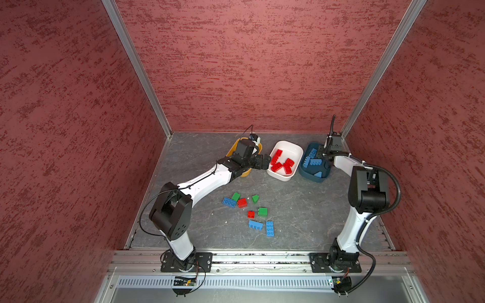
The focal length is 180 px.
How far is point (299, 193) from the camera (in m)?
0.964
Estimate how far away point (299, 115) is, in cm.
115.8
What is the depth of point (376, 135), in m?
0.965
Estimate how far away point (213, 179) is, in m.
0.561
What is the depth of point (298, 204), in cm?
92.6
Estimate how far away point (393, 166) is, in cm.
84.7
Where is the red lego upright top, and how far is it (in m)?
(289, 163), 1.060 m
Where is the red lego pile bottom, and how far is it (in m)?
(242, 203), 0.918 m
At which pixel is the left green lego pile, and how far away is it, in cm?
(235, 196), 92.2 cm
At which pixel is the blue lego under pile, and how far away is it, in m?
(231, 203), 0.910 m
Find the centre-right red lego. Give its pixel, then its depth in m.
(276, 167), 1.044 m
